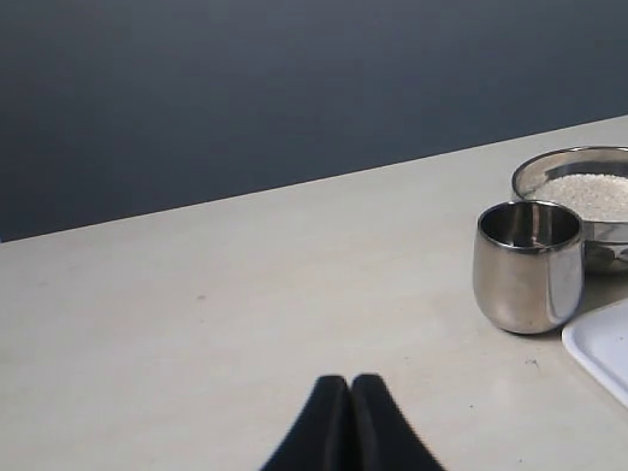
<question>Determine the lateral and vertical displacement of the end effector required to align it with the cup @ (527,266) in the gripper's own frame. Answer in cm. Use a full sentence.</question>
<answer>In the end effector's frame, pointing the fingers straight at the cup @ (527,266) calls for a shift of 12.4 cm right and 7.2 cm down.</answer>
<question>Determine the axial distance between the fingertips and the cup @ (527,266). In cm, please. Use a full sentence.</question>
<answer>Along the gripper's pointing direction, the cup @ (527,266) lies ahead of the fingertips by 27.4 cm.</answer>
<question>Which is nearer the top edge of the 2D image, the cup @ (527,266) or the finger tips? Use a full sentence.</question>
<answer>The cup @ (527,266) is nearer the top of the 2D image than the finger tips.</answer>
